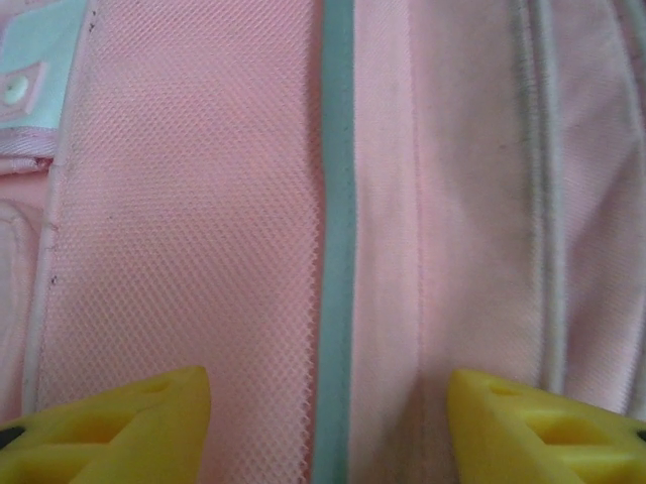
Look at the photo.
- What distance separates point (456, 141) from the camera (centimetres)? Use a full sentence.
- Point (456, 141) appears at a camera distance of 10.7cm.
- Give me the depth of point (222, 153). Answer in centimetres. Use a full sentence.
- Point (222, 153) lies at roughly 12.0cm from the camera.
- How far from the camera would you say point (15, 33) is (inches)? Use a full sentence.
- Along the camera's viewing axis, point (15, 33) is 6.7in out.
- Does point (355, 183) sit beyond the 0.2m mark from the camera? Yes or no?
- no
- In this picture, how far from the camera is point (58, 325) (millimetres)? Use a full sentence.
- The z-distance from the camera to point (58, 325) is 113mm.
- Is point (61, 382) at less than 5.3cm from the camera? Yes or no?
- no
